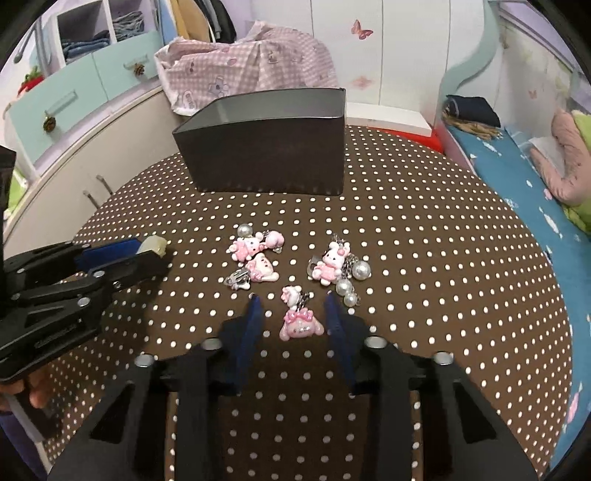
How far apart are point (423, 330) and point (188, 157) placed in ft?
0.73

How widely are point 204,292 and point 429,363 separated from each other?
13.5 cm

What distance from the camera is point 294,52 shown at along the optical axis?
67.0 centimetres

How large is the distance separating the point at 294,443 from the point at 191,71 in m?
0.97

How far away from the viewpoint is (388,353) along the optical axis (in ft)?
0.22

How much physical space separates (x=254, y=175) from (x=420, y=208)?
0.14m

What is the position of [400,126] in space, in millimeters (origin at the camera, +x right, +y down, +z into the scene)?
(572, -628, 977)

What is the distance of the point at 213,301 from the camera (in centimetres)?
13.9

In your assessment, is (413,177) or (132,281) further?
(413,177)

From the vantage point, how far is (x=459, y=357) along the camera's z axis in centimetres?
9.4

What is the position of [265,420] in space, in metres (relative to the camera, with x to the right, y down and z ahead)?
(-0.013, 0.089, 0.092)

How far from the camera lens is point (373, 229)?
6.27 inches

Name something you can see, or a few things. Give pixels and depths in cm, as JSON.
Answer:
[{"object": "pink cartoon earring", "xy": [297, 320], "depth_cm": 11.9}, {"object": "red bench", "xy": [436, 142], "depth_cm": 94.1}]

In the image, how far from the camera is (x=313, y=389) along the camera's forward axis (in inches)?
3.96

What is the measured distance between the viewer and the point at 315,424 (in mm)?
89

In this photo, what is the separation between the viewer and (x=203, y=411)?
45 mm

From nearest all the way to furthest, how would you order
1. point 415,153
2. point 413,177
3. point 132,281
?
point 132,281, point 413,177, point 415,153

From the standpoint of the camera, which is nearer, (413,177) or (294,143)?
(294,143)
